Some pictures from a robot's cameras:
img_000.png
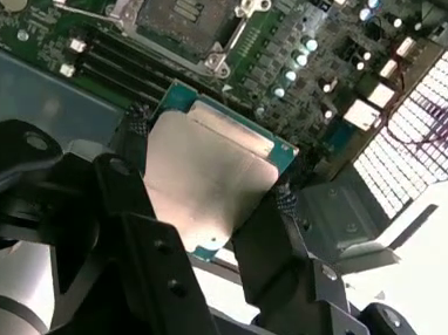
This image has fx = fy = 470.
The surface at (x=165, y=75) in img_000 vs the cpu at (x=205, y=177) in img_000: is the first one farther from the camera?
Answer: Yes
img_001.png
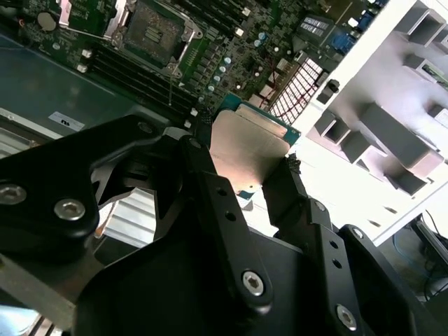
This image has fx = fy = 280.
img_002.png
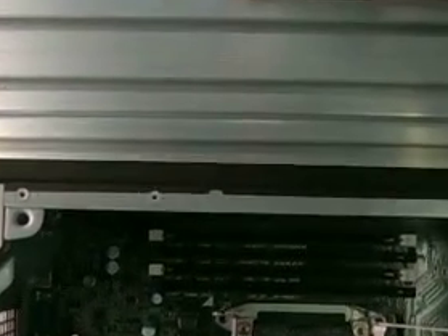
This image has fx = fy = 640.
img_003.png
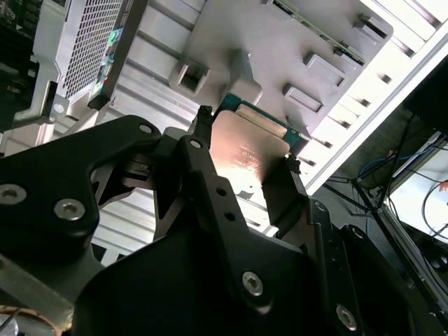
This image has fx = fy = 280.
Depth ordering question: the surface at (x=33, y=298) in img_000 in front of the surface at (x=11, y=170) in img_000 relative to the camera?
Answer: No
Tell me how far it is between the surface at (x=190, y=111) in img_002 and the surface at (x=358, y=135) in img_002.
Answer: 11.0 cm
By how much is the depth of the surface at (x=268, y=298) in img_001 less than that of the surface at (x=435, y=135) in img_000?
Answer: 24.2 cm
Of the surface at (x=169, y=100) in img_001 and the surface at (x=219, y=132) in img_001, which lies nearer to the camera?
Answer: The surface at (x=219, y=132) in img_001
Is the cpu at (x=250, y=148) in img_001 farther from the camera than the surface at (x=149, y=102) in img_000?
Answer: No
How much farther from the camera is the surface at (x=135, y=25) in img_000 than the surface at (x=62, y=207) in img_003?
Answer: 27.8 cm
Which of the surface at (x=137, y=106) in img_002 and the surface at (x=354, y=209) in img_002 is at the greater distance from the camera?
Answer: The surface at (x=137, y=106) in img_002
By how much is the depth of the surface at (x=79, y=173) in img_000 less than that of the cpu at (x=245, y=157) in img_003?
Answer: 4.2 cm
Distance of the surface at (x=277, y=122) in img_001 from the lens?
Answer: 13.9 cm
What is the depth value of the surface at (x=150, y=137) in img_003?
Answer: 10.2 cm
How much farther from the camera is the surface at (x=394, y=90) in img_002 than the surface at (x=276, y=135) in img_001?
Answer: 28.5 cm
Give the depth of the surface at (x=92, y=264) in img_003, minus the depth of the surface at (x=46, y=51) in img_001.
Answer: -28.1 cm
